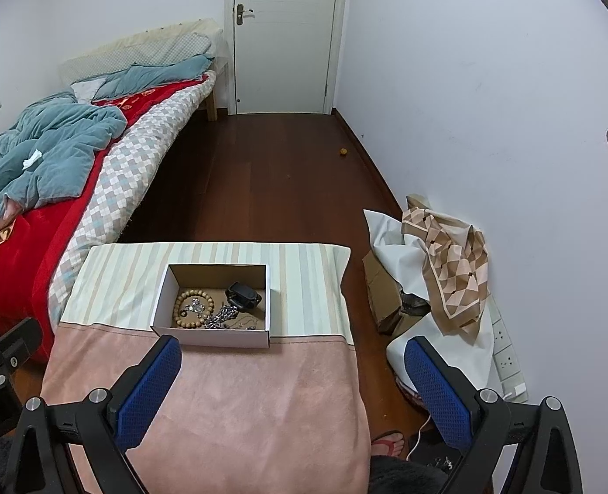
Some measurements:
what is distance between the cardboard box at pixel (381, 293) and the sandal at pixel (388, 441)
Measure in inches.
19.5 inches

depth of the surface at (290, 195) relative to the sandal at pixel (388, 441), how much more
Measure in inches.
31.4 inches

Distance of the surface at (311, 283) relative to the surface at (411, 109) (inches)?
40.4 inches

